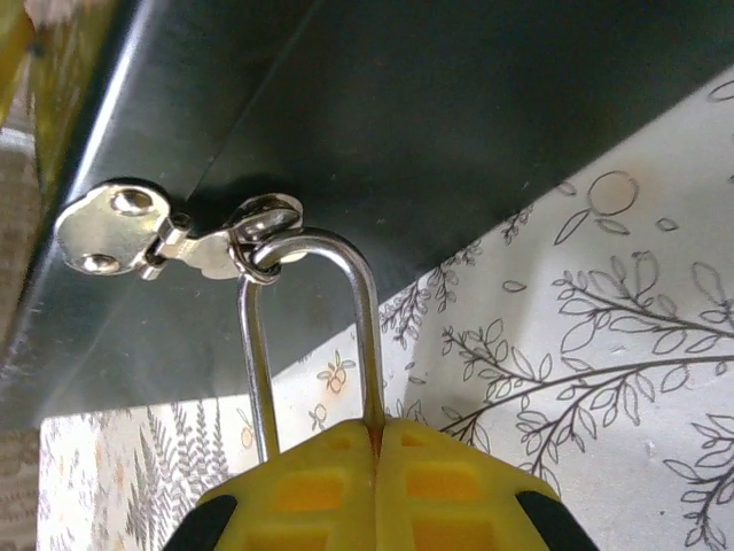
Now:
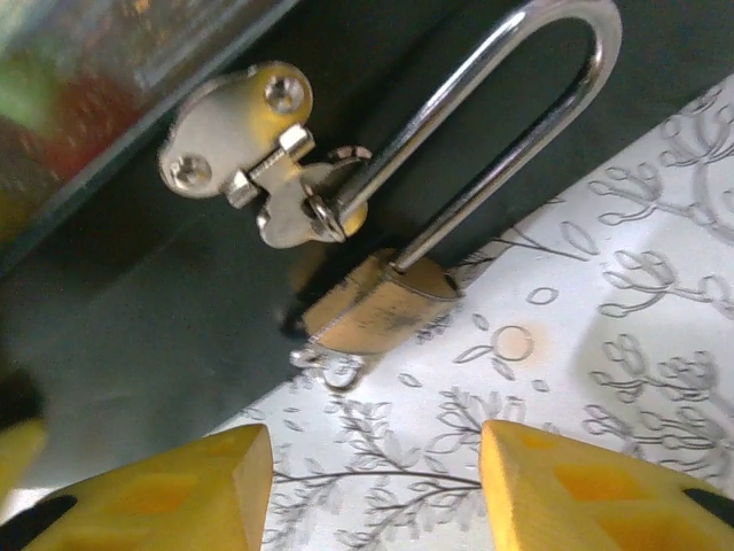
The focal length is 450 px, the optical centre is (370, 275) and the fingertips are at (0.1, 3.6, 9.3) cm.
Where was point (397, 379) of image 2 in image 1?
[501, 289]
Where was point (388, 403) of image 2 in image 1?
[498, 320]
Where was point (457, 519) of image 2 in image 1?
[621, 414]
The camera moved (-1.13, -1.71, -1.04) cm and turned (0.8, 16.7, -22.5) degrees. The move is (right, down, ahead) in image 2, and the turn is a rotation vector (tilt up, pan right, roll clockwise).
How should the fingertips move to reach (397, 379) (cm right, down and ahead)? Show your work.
In image 1: (501, 289)
Lens distortion: small
Corrected for the turn = (501, 289) rotated by (-0.8, -16.7, 22.5) degrees = (354, 317)
Parallax in y = 317 - 379 = -62 px
Pixels from centre = 317 - 275 = 42 px
Depth = (focal length · move down - pixels from centre · move ahead) / parallax = (450 · (-1.71) - 42 · (-1.04)) / (-62) = (-769.5 - (-43.68)) / (-62) = -725.82 / (-62) = 11.7 cm
Right of the camera = (x - centre x) · depth / focal length = (397 - 370) · 11.7 / 450 = 0.7 cm
Down from the camera = (y - centre y) · depth / focal length = (379 - 275) · 11.7 / 450 = 2.7 cm
From the fingertips = (right, down, depth) - fingertips = (0.7, 2.7, 11.7) - (0.1, 3.6, 9.3) = (0.6, -0.9, 2.4) cm
Is that point where the fingertips would close? no
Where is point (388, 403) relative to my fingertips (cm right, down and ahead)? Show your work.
In image 1: (498, 320)
Lens distortion: small
Corrected for the turn = (498, 320) rotated by (-0.8, -16.7, 22.5) degrees = (340, 344)
Parallax in y = 344 - 403 = -59 px
Pixels from centre = 344 - 275 = 69 px
Depth = (focal length · move down - pixels from centre · move ahead) / parallax = (450 · (-1.71) - 69 · (-1.04)) / (-59) = (-769.5 - (-71.76)) / (-59) = -697.74 / (-59) = 11.8 cm
Right of the camera = (x - centre x) · depth / focal length = (388 - 370) · 11.8 / 450 = 0.5 cm
Down from the camera = (y - centre y) · depth / focal length = (403 - 275) · 11.8 / 450 = 3.4 cm
From the fingertips = (right, down, depth) - fingertips = (0.5, 3.4, 11.8) - (0.1, 3.6, 9.3) = (0.4, -0.2, 2.5) cm
Is that point where the fingertips would close? no
